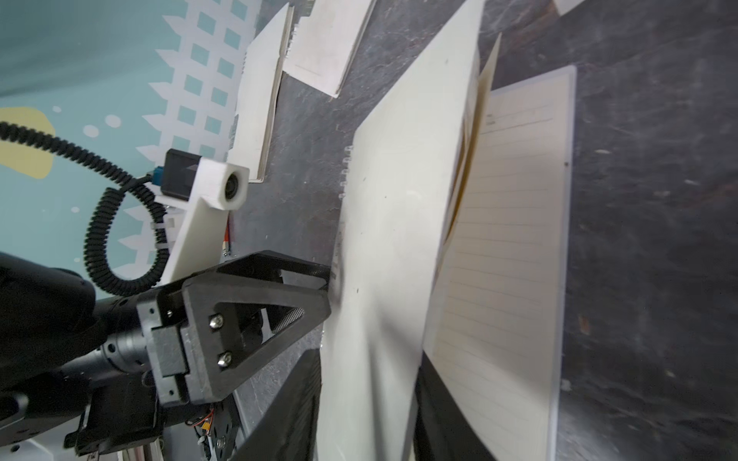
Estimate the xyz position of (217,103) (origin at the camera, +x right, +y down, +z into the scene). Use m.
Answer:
(-0.330, -0.255, 0.587)

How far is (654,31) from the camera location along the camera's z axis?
0.10 meters

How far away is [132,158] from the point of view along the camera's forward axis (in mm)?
515

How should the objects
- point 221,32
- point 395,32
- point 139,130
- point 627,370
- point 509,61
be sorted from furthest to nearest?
point 221,32 > point 139,130 > point 395,32 > point 509,61 > point 627,370

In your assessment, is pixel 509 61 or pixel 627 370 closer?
pixel 627 370

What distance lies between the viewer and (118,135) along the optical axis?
0.49 metres

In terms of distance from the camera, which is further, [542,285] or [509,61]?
[509,61]

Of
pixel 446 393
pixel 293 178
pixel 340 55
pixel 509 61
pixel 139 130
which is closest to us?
pixel 446 393

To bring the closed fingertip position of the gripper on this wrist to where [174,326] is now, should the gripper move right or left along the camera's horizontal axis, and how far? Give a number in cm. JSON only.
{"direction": "left", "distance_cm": 11.0}

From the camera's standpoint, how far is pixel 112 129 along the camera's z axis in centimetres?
48.9

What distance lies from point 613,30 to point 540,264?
10.1 cm

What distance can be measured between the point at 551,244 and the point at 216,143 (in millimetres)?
671

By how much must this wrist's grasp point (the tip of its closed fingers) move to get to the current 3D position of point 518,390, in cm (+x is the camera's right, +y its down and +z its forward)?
(7.1, 2.1, 2.4)

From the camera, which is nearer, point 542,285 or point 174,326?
point 542,285

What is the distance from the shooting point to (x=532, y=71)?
0.14 metres

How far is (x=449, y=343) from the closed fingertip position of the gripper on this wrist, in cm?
7.1

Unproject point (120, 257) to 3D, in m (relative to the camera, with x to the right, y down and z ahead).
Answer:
(-0.508, 0.065, 0.540)

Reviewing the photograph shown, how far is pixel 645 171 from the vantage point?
0.10 m

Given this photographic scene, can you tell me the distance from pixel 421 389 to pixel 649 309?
9.1cm

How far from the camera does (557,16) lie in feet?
0.43

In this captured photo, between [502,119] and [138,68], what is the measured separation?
657 millimetres

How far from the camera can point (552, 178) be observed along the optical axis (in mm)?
122

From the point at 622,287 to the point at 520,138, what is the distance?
0.249 ft

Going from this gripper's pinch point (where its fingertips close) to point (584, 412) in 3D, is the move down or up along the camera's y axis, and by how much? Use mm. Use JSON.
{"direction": "down", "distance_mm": 19}

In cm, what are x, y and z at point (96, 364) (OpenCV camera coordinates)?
(-18.6, 9.2, 18.0)

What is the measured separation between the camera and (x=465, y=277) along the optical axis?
14.5 cm

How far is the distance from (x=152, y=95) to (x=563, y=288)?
2.298ft
